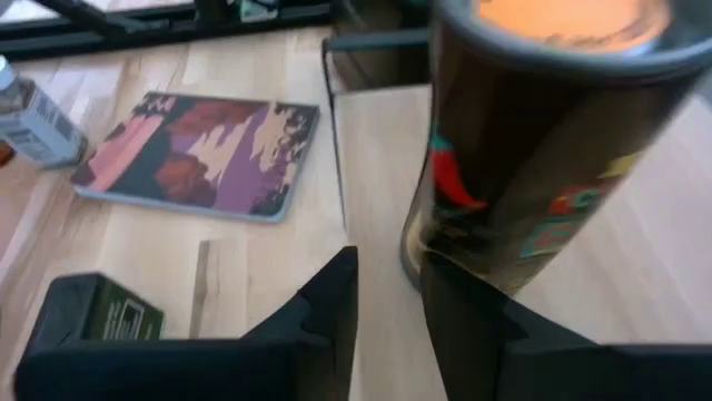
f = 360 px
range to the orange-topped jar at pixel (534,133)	60 millimetres
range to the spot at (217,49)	493 millimetres
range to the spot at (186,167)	365 millimetres
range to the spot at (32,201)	360 millimetres
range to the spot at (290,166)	359 millimetres
